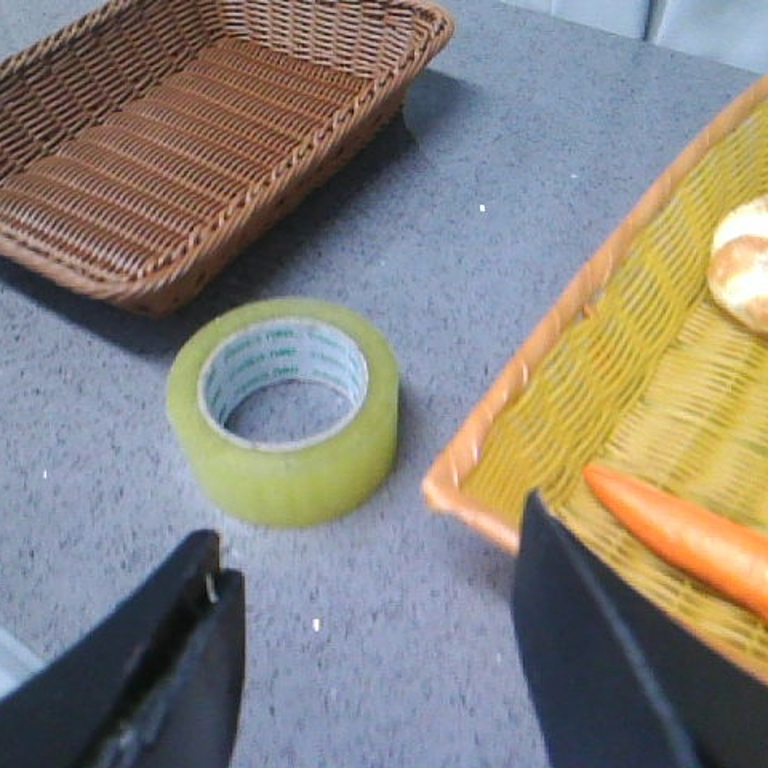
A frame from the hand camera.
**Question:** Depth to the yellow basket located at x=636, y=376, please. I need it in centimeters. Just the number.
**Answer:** 40.5

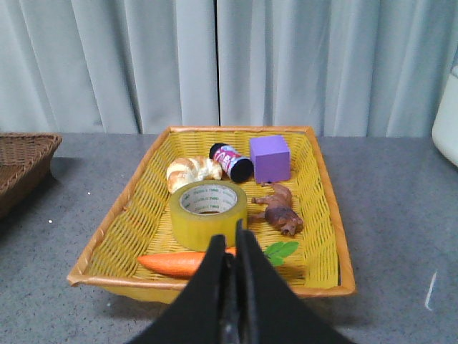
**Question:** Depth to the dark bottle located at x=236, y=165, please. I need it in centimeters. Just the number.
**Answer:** 59.5

